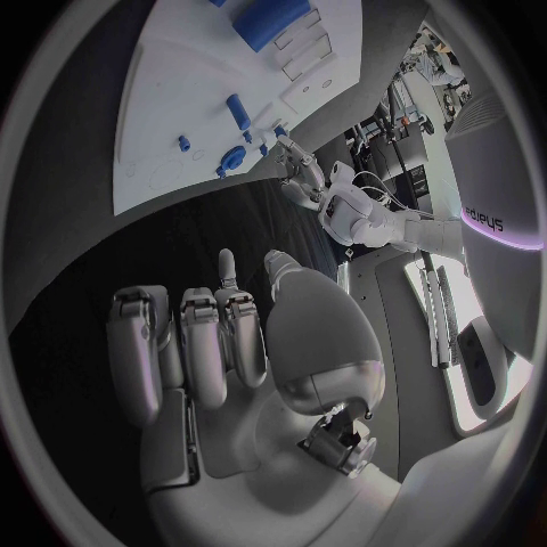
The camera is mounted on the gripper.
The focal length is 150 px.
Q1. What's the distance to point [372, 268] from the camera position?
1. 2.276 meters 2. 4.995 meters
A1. 1

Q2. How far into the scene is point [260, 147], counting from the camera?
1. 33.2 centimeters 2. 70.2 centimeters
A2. 1

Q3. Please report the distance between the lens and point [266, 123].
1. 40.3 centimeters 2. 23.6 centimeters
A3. 2

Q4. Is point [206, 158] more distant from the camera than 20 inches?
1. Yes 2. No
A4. 2

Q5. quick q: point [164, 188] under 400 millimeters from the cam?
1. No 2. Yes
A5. 2

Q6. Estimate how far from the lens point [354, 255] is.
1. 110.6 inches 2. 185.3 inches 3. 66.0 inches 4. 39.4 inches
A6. 1

